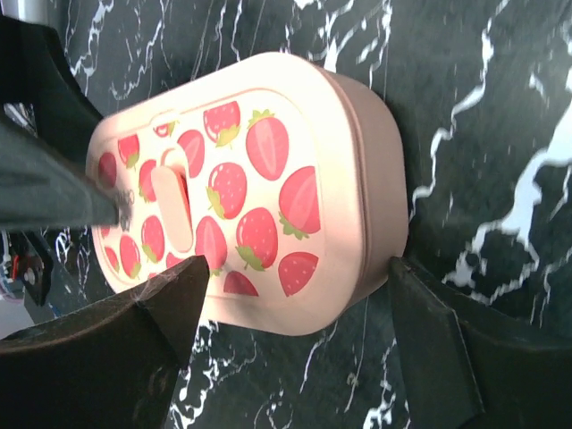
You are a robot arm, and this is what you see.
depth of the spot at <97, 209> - 19.6 cm
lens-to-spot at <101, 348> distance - 7.8 cm
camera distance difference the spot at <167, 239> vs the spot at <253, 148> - 4.3 cm
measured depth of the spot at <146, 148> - 19.0 cm
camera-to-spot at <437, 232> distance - 15.4 cm
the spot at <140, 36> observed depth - 27.1 cm
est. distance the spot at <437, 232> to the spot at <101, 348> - 12.5 cm
